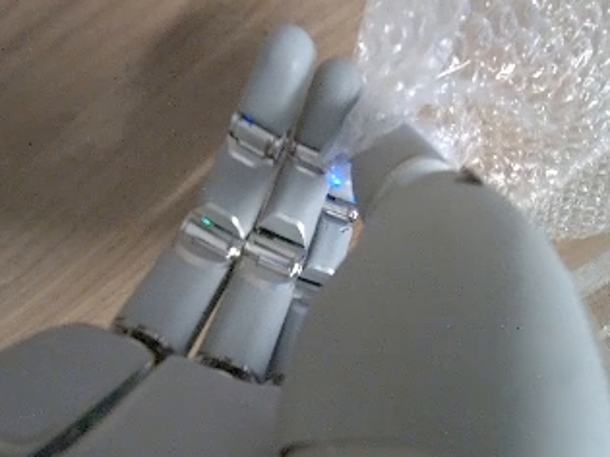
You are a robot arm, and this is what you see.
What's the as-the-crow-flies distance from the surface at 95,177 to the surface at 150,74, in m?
0.043
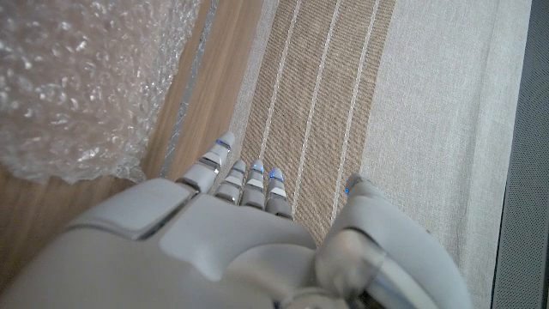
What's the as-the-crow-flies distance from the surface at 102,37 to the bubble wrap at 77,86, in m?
0.030
